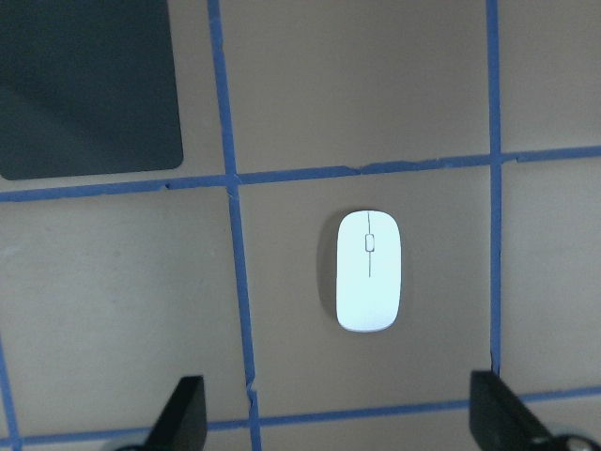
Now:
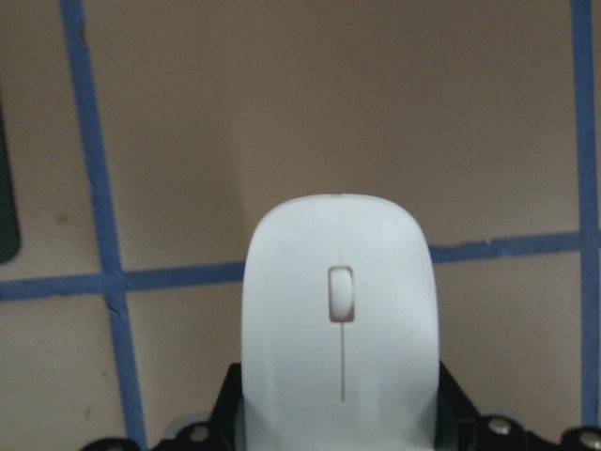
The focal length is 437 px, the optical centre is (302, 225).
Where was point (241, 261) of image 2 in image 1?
[300, 169]
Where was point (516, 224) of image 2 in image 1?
[454, 149]
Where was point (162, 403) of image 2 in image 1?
[256, 248]
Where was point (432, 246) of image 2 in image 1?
[406, 161]
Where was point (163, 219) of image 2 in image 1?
[259, 145]
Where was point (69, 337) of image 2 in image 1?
[207, 210]
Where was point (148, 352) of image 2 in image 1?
[249, 219]
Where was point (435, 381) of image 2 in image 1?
on the gripper
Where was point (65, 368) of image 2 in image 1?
[204, 227]
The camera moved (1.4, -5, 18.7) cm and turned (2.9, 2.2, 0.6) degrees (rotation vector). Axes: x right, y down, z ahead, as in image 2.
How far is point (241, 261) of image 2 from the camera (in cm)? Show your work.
Match in image 1: (300, 169)
Lens distortion: small
With the camera's turn undone = (300, 169) rotated by (-2.9, -2.2, -0.6) degrees = (283, 191)
Shift in y = 191 - 261 = -70 px
Pixels from centre = 191 - 225 = -34 px
Depth = (focal length * move down - pixels from centre * move ahead) / shift = (437 * (-5) - (-34) * 18.7) / (-70) = (-2185 - (-635.8)) / (-70) = -1549.2 / (-70) = 22.1 cm
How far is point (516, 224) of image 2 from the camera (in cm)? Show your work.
Match in image 1: (454, 149)
Lens distortion: small
With the camera's turn undone = (454, 149) rotated by (-2.9, -2.2, -0.6) degrees = (434, 171)
Shift in x = 434 - 516 = -82 px
Pixels from centre = 434 - 302 = 132 px
Depth = (focal length * move right - pixels from centre * move ahead) / shift = (437 * 1.4 - 132 * 18.7) / (-82) = (611.8 - 2468.4) / (-82) = -1856.6 / (-82) = 22.6 cm
